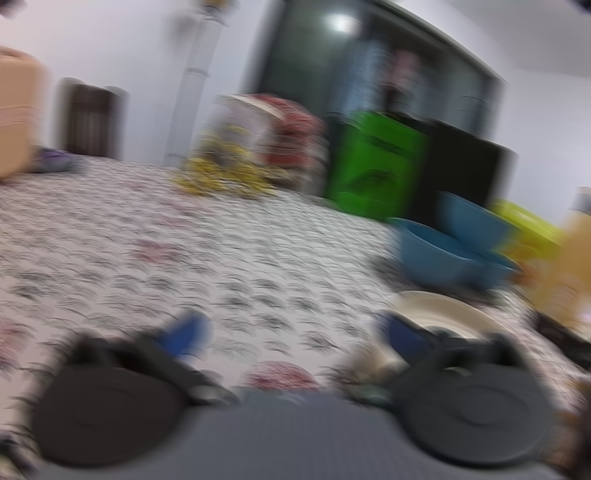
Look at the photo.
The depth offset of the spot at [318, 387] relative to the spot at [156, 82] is -118 cm.
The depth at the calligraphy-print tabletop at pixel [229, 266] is 30 cm.
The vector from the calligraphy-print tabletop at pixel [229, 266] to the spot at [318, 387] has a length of 17 cm.
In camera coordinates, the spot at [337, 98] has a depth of 194 cm.
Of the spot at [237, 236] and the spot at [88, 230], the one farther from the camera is the spot at [237, 236].
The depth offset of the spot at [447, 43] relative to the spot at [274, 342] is 157 cm.
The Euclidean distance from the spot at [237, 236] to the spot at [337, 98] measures 199 cm.
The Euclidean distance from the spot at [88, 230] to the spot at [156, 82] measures 160 cm.
